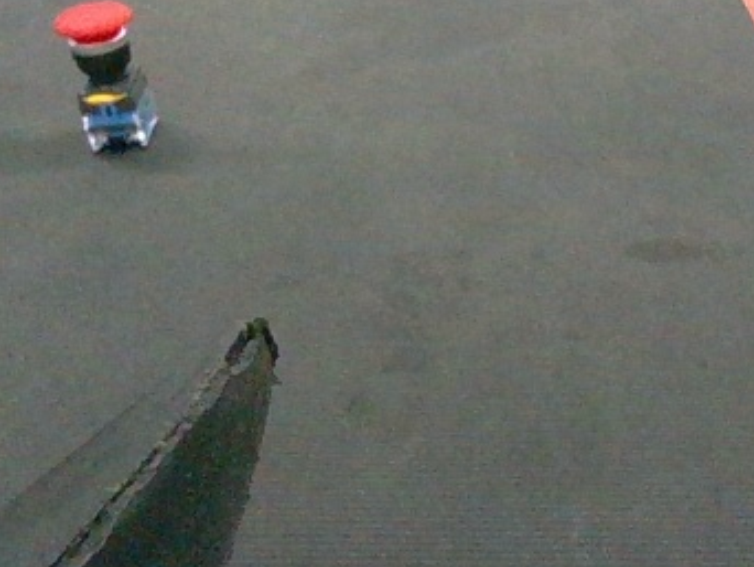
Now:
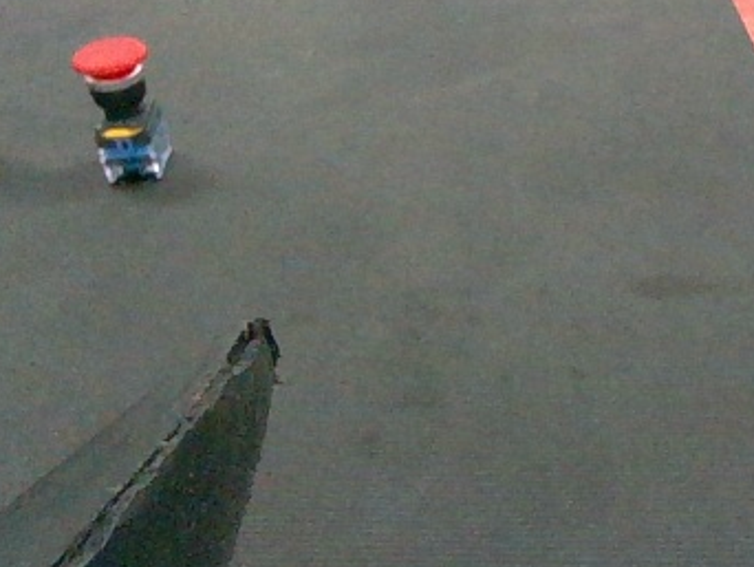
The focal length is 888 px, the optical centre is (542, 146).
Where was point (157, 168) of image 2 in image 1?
[142, 136]
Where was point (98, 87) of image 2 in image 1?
[80, 50]
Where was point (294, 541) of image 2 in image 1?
[277, 502]
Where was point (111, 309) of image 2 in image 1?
[92, 274]
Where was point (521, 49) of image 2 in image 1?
[515, 23]
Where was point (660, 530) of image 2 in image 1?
[657, 490]
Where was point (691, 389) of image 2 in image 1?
[689, 351]
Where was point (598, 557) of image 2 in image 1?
[593, 517]
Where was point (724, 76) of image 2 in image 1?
[722, 49]
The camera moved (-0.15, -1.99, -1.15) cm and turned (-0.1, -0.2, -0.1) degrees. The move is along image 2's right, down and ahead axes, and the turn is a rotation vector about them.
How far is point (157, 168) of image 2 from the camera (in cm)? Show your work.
In image 1: (142, 136)
Lens distortion: small
With the camera's turn undone = (142, 136) rotated by (0.1, 0.2, 0.1) degrees = (146, 134)
Shift in y = 134 - 168 = -34 px
Pixels from centre = 134 - 146 = -12 px
Depth = (focal length * move down - pixels from centre * move ahead) / shift = (888 * (-1.99) - (-12) * (-1.15)) / (-34) = (-1767.12 - 13.8) / (-34) = -1780.92 / (-34) = 52.4 cm
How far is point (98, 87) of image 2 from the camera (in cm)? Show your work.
In image 1: (80, 50)
Lens distortion: small
With the camera's turn undone = (80, 50) rotated by (0.1, 0.2, 0.1) degrees = (84, 48)
Shift in y = 48 - 87 = -39 px
Pixels from centre = 48 - 146 = -98 px
Depth = (focal length * move down - pixels from centre * move ahead) / shift = (888 * (-1.99) - (-98) * (-1.15)) / (-39) = (-1767.12 - 112.7) / (-39) = -1879.82 / (-39) = 48.2 cm
